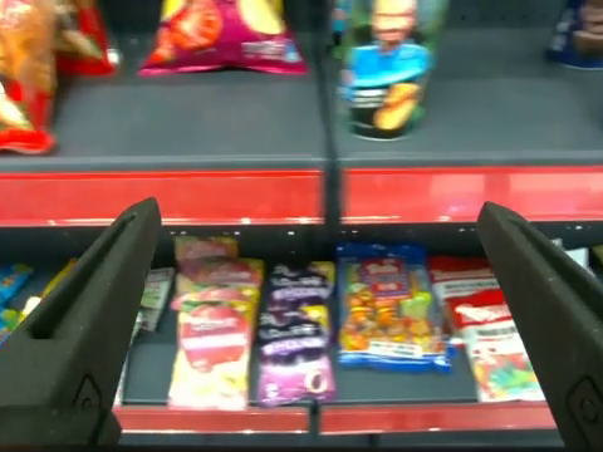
If I'm looking through this camera, how far away is the point at (192, 359)? Roughly is fine. -> 24 inches.
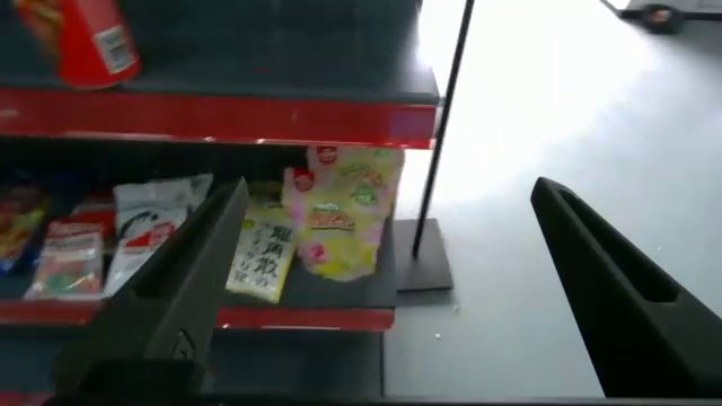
If I'm looking through this camera, how far away is the snack bags at (339, 209)? Roughly is fine. -> 23 inches.
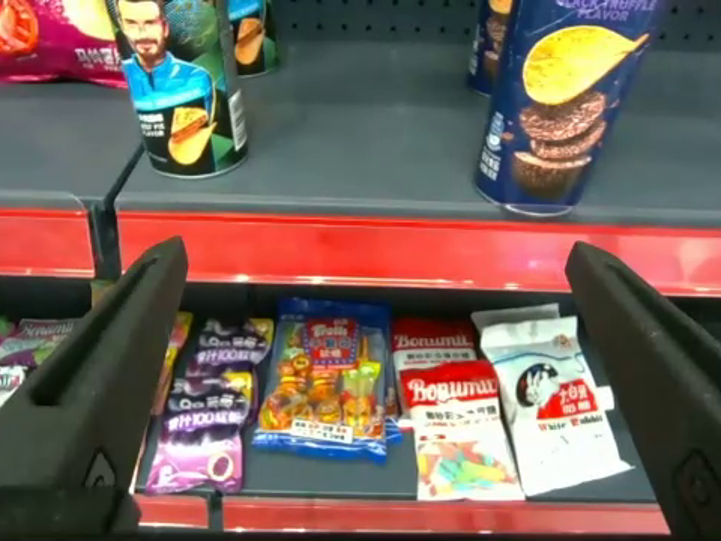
If I'm looking through this camera, how far away is the blue can at (553, 104)? Roughly is fine. -> 10 inches.
